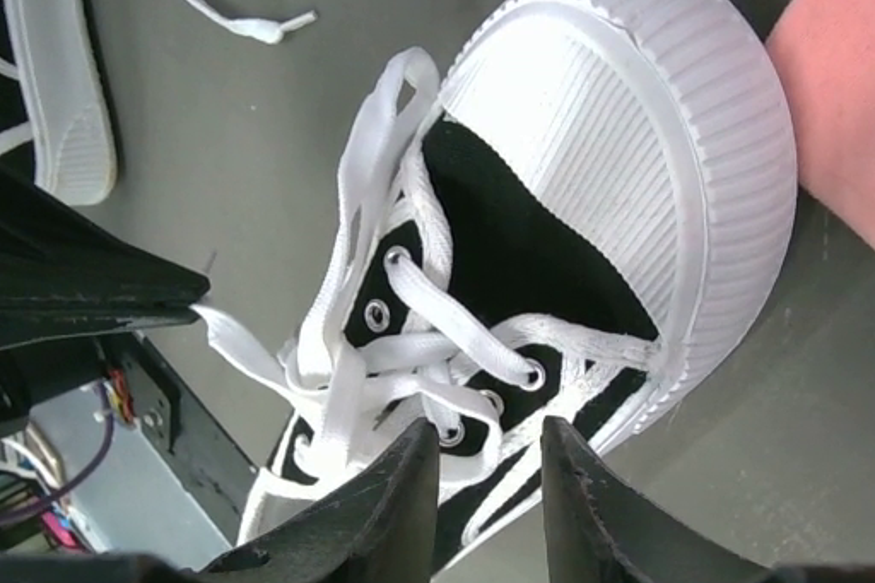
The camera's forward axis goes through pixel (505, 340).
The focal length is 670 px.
Prompt: In the camera frame (x right, y down, z forward), what are the coordinates of the shoe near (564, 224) if the origin is placed at the point where the gripper's fingertips meet? Use inches.
Response: (0.7, -1.8, 0.1)

